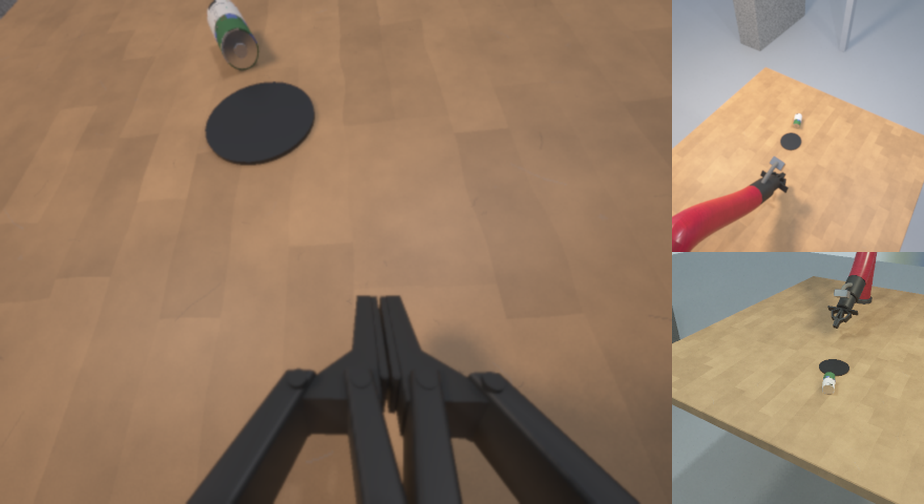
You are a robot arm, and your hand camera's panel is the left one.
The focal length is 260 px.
Would you say the battery is less than 6in from the gripper's fingertips? (yes/no) No.
my fingertips and the coaster, less than 4in apart? (yes/no) No.
